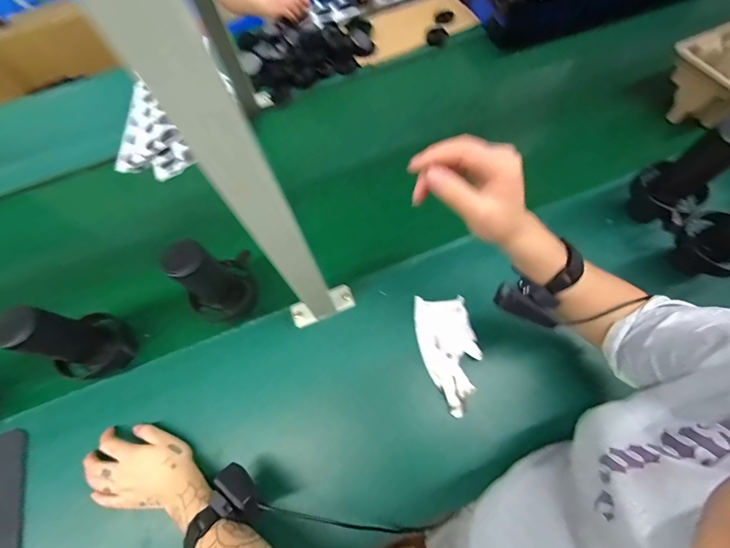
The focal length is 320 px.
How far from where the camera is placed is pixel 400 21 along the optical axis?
0.806 meters

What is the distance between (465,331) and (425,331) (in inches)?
2.35

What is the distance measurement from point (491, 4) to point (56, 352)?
1066 millimetres

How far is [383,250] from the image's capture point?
2.865ft

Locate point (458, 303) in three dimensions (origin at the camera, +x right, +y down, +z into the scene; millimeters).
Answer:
(148, 47, 515)

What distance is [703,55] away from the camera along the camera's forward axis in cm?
57.8

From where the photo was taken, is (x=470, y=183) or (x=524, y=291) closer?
(x=470, y=183)

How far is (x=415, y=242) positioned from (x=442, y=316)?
13.77 inches

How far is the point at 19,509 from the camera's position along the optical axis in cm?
45.8

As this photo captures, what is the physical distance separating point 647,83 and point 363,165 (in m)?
0.599

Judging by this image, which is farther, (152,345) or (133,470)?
(152,345)

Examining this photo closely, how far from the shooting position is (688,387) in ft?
0.868

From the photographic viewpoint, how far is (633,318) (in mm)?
336

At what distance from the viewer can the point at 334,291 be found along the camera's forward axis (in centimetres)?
53.8

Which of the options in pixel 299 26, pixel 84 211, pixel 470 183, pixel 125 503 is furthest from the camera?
pixel 299 26

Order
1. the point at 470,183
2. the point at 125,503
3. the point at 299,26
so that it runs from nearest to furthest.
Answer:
the point at 470,183 → the point at 125,503 → the point at 299,26

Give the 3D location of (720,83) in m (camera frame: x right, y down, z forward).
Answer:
(0.593, -0.318, 0.542)

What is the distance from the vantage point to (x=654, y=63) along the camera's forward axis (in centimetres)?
60.3

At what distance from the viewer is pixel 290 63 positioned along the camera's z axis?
0.765 meters

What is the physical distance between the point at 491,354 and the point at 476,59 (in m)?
0.755

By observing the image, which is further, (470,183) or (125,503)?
(125,503)

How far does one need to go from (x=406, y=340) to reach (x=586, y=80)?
0.755 metres

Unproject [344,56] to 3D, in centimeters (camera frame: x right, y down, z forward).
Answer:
(-4.8, -51.7, 77.2)
